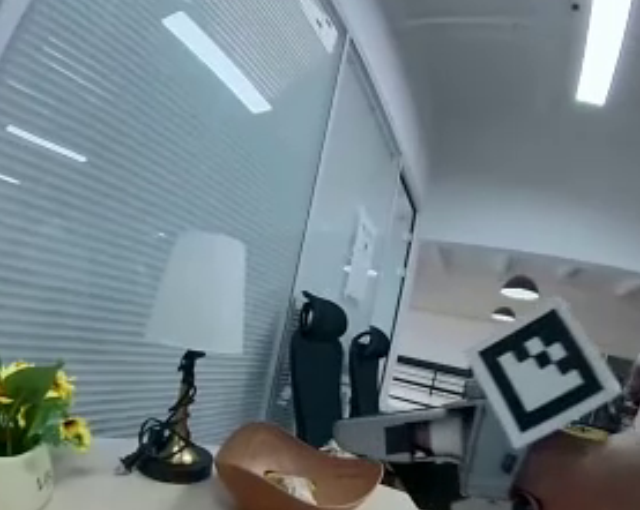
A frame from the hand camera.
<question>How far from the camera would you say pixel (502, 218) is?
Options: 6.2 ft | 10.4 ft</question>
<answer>10.4 ft</answer>
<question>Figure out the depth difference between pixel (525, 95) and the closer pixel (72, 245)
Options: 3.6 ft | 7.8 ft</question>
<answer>7.8 ft</answer>
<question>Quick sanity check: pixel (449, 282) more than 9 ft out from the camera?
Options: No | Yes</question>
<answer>Yes</answer>
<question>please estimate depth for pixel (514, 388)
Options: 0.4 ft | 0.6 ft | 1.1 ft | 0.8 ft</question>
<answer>0.6 ft</answer>
